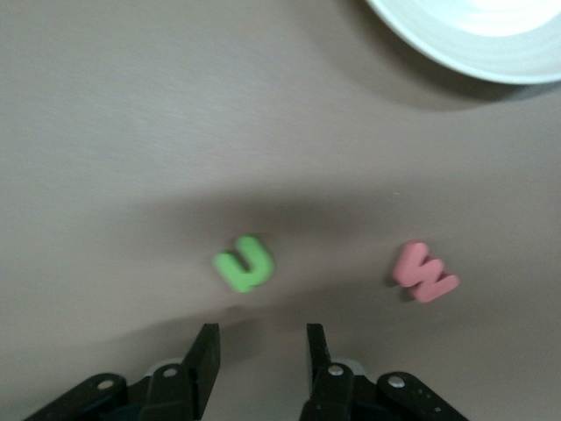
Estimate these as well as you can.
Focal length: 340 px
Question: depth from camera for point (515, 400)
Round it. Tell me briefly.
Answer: 8 in from the camera.

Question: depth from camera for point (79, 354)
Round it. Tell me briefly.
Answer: 7 in from the camera.

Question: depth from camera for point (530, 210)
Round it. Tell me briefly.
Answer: 8 in from the camera.

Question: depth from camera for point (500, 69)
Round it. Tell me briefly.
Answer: 6 in from the camera.

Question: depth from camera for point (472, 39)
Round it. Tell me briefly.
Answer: 7 in from the camera.

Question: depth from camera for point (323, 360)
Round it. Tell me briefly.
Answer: 5 in from the camera.

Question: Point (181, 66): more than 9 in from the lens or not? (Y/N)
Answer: N

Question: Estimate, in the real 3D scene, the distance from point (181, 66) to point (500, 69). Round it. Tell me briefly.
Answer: The distance is about 6 in.

